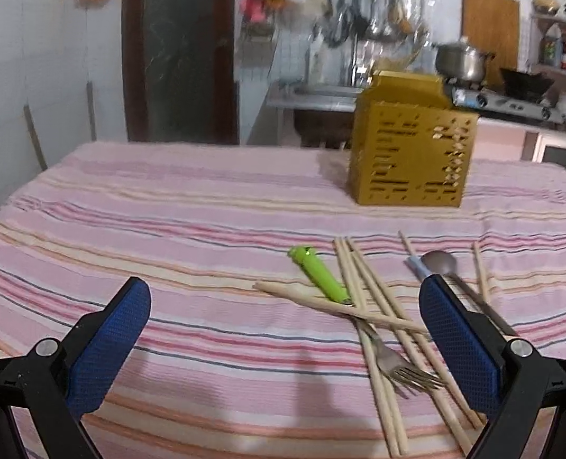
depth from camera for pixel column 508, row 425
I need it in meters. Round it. 0.04
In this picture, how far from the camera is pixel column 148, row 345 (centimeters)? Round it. 20
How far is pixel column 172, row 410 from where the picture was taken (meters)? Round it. 0.16
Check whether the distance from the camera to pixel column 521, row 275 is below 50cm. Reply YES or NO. YES
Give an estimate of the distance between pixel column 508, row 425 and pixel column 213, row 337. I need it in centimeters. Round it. 20
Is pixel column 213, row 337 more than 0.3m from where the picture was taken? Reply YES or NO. NO
